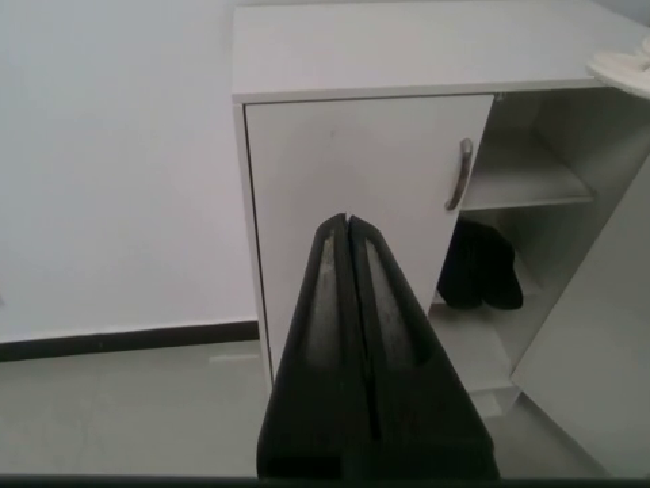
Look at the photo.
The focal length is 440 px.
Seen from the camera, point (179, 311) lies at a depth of one thousand one hundred twenty-three millimetres.
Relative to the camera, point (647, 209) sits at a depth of six hundred sixty-three millimetres.
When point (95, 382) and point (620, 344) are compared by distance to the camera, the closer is point (620, 344).
